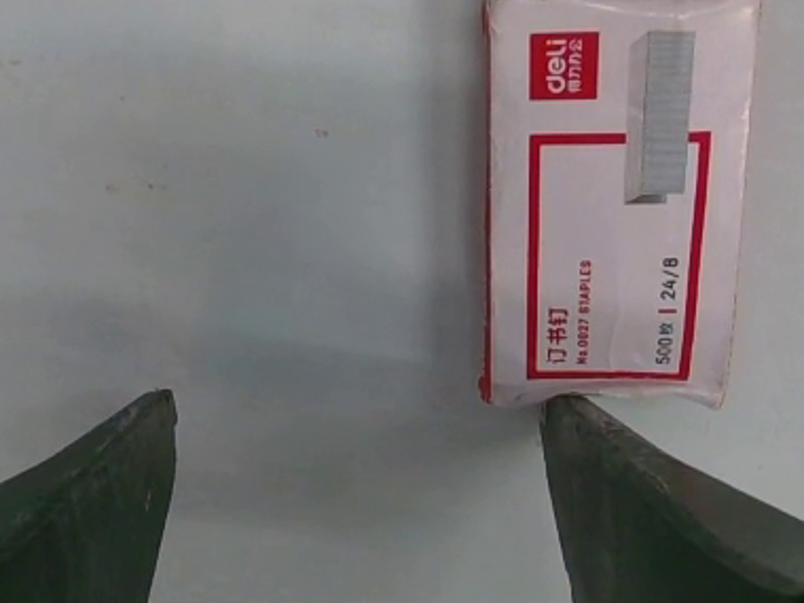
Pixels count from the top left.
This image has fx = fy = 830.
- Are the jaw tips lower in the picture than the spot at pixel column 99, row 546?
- No.
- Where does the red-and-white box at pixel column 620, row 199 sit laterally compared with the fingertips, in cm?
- Probably 4 cm to the right.
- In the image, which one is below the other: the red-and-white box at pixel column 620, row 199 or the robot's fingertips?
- The robot's fingertips appear below the red-and-white box at pixel column 620, row 199 in the image.
